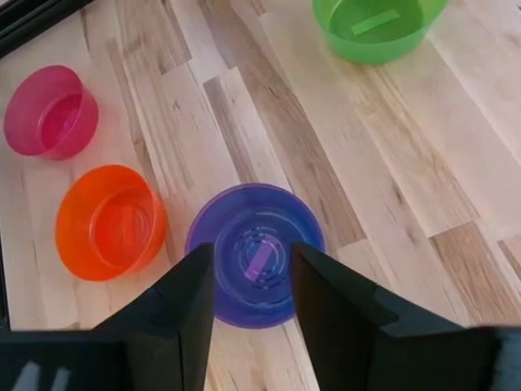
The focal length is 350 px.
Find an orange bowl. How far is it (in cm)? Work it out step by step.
Position in the image: (111, 216)
Endpoints: (92, 169), (124, 273)
Apparent span = √((124 - 92)² + (273 - 169)²) = 109 px
True span ≈ 11.6 cm
Distance from the camera = focal length × true span / apparent span = 350 × 11.6 / 109 = 37.2 cm
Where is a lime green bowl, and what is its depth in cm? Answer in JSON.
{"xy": [373, 28], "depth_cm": 36.1}
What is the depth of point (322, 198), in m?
0.335
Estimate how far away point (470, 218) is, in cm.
29.2
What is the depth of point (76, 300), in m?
0.392
